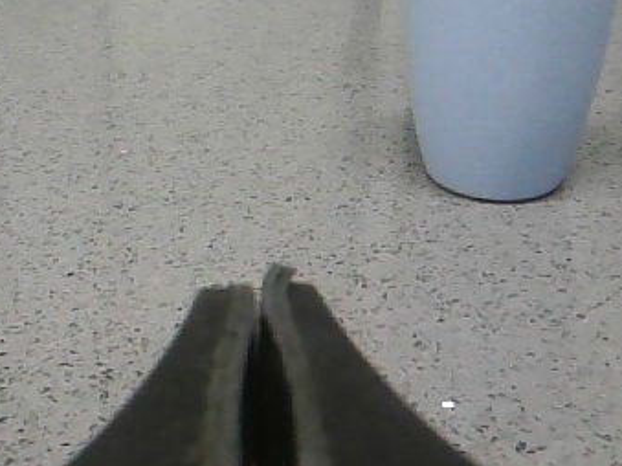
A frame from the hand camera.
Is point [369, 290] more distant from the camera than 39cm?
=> No
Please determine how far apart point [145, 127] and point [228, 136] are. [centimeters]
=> They're about 4.1cm apart.
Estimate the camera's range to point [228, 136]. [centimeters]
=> I'd estimate 40.0cm.
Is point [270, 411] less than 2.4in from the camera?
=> No
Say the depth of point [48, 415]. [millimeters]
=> 238mm or so.
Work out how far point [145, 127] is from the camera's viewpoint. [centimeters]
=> 40.9cm.
